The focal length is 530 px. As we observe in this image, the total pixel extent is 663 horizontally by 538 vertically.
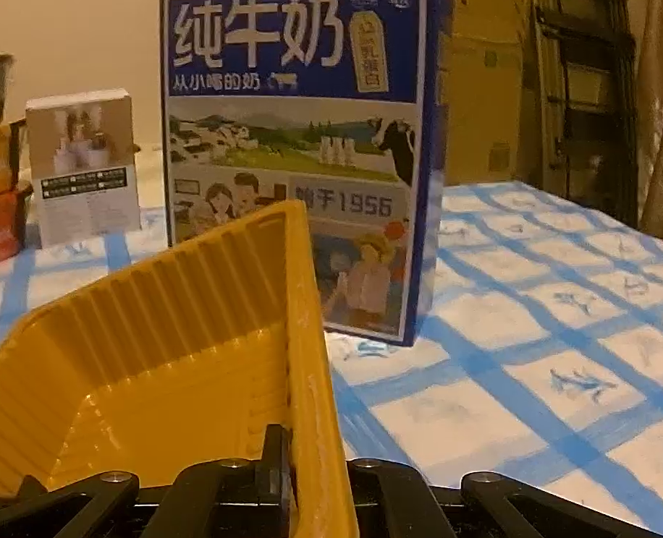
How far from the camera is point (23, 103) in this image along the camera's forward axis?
1040 millimetres

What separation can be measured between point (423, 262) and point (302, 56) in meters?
0.176

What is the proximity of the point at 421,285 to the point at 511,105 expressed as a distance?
26.02 inches

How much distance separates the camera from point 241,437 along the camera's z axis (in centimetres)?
23.4

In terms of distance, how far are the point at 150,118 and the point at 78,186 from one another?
24.84 inches

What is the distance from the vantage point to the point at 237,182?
42.5 cm

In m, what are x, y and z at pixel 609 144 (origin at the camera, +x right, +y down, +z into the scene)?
(0.901, -0.411, 1.558)

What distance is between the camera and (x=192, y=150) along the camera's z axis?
16.85 inches

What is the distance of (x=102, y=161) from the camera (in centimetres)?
61.1

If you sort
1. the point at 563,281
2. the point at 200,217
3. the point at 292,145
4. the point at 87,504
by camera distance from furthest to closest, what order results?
1. the point at 563,281
2. the point at 200,217
3. the point at 292,145
4. the point at 87,504

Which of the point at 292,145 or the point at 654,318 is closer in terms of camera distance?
the point at 292,145

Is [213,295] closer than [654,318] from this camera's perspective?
Yes

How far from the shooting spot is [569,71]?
140.7cm

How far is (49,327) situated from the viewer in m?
0.306

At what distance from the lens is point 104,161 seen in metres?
0.612

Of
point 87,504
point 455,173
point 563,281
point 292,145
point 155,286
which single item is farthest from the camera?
point 455,173

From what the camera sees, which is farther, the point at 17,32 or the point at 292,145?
the point at 17,32

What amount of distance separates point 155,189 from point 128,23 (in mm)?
551

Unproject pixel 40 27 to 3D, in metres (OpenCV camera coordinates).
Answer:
(-0.638, -0.558, 1.001)

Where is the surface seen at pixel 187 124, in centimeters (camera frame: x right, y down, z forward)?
(-11.6, -12.0, 42.2)

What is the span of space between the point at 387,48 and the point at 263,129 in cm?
11.4

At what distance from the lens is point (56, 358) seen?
306 millimetres

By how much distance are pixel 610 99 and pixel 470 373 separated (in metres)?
1.530
